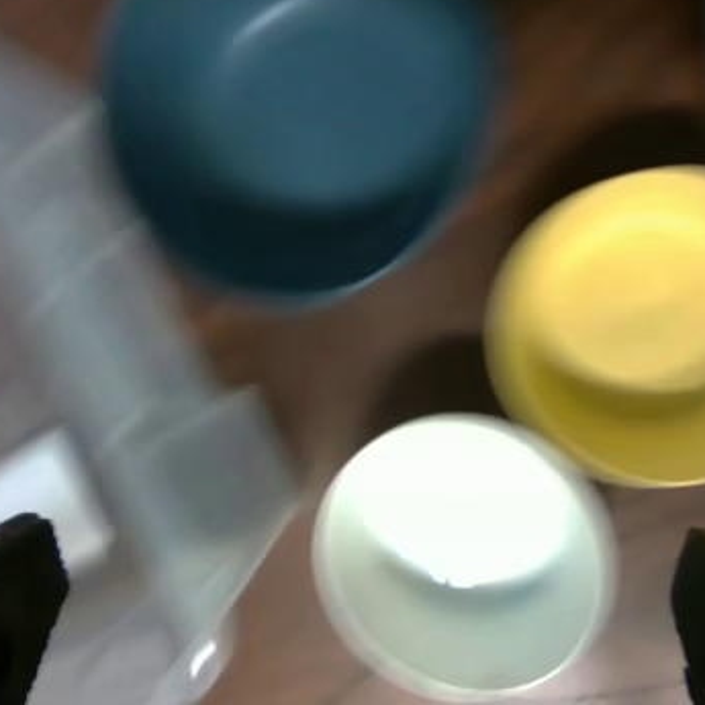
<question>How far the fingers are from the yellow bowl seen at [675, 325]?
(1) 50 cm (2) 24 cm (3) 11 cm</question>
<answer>2</answer>
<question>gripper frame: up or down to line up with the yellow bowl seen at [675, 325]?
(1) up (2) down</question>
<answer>2</answer>
